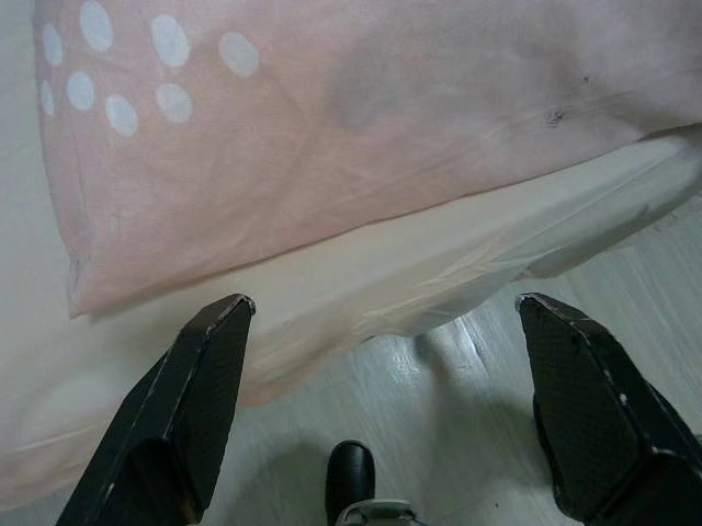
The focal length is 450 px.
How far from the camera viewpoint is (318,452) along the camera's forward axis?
67.7 cm

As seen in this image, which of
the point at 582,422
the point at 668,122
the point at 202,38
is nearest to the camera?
the point at 582,422

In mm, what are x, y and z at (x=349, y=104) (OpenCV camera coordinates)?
(-2, -63, 177)

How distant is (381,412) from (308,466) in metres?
0.136

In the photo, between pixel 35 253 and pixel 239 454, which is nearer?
pixel 35 253

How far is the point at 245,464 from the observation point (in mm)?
670

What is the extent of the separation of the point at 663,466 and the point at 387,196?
174 mm

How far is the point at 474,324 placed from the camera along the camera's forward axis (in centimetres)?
71.4

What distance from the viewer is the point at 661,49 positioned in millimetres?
191

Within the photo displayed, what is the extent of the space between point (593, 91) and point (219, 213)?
0.593ft

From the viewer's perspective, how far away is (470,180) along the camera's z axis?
233 millimetres

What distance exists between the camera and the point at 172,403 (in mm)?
70

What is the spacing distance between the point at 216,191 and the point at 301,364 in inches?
5.56

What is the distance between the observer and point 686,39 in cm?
18.9

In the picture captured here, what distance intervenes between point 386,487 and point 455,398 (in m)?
0.170

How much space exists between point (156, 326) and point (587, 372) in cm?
22.9

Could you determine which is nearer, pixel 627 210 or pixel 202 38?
pixel 202 38

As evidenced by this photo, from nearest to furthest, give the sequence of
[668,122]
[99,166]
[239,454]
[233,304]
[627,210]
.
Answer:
[233,304], [99,166], [668,122], [627,210], [239,454]

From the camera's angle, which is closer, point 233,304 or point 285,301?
point 233,304

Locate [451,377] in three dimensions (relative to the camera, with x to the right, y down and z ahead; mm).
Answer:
(154, 184, 698)

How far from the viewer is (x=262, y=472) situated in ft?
2.194

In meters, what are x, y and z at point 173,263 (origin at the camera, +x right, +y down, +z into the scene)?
(-0.086, 0.001, 0.211)

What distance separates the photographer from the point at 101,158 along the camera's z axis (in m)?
0.174
